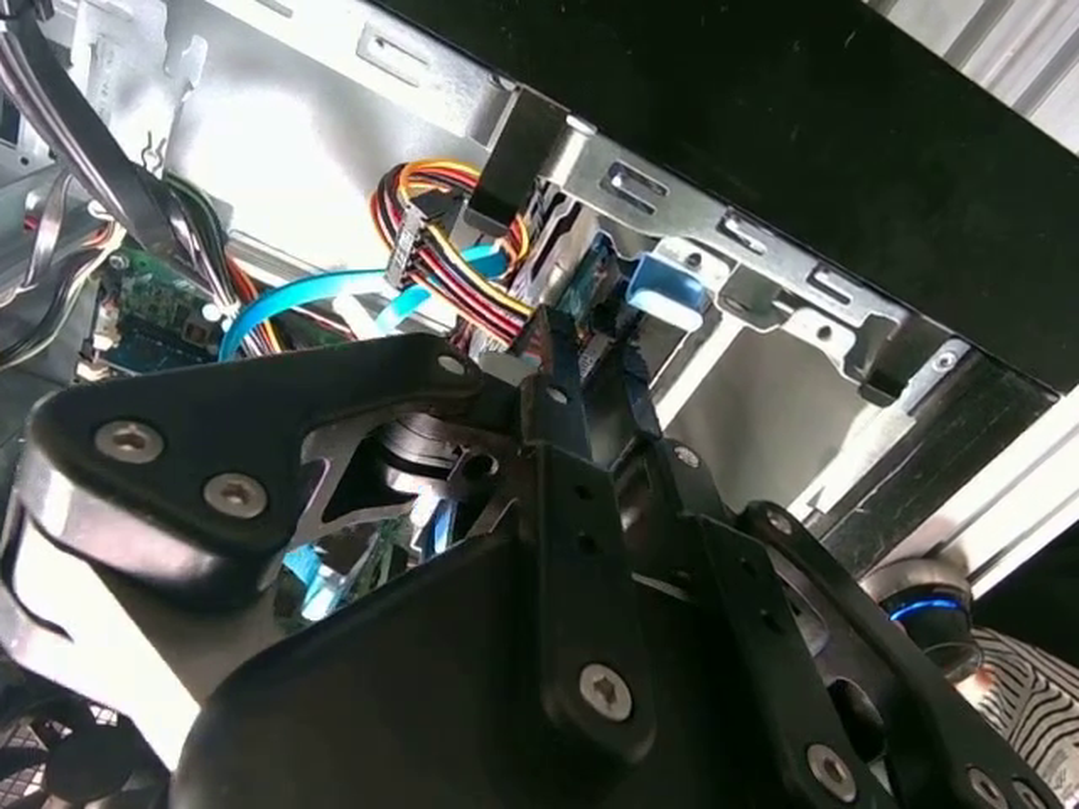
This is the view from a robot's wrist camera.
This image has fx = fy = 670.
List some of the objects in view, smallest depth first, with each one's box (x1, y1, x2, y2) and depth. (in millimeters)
- blue flat cable: [219, 270, 384, 361]; 181 mm
- multicolored wire bundle: [165, 175, 283, 356]; 222 mm
- multicolored wire bundle: [0, 222, 125, 371]; 278 mm

